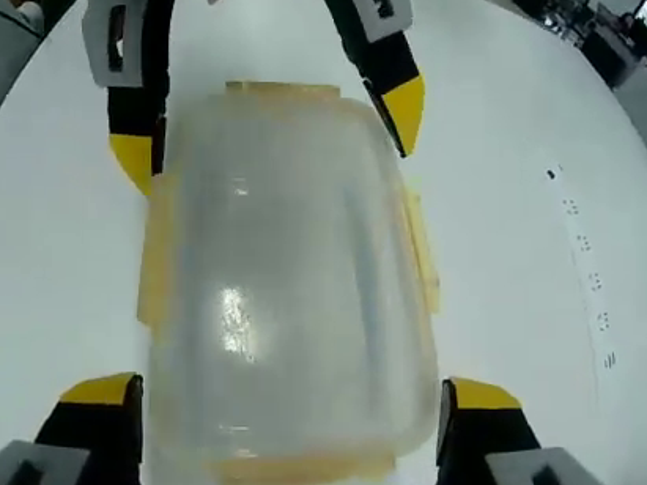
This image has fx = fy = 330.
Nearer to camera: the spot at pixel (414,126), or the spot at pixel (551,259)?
The spot at pixel (414,126)
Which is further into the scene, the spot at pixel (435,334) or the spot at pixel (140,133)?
The spot at pixel (435,334)
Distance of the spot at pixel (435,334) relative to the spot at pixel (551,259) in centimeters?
Roughly 15.2 cm
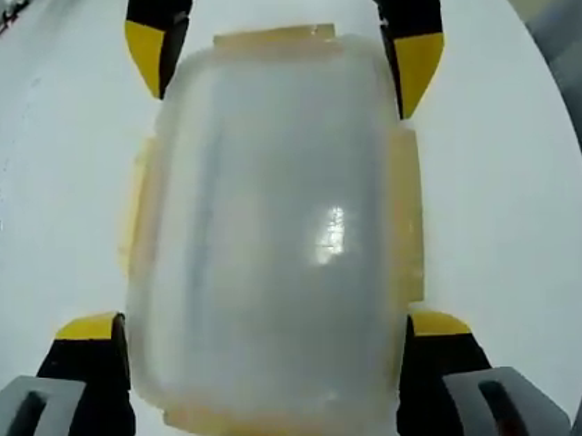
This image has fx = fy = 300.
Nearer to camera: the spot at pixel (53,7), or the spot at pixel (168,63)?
The spot at pixel (168,63)
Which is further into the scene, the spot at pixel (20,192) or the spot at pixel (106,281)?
The spot at pixel (20,192)
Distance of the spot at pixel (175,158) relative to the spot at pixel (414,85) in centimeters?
Roughly 14.8 cm
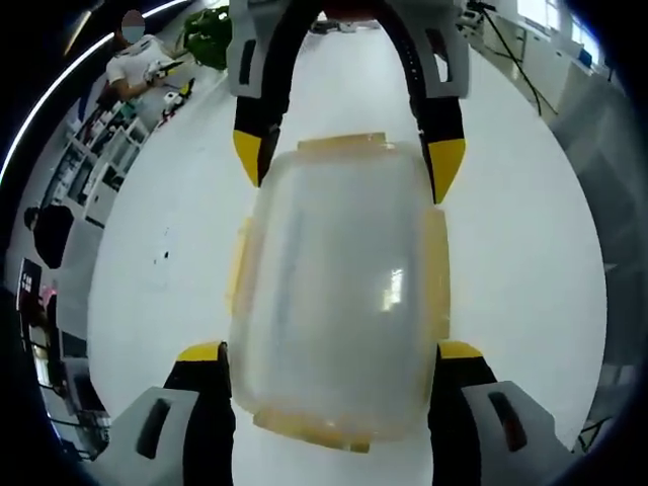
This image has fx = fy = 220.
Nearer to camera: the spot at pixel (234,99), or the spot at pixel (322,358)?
The spot at pixel (322,358)
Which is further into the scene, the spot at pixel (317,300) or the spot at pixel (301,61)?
The spot at pixel (301,61)
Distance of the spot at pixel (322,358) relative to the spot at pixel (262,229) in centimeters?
Roughly 11.5 cm
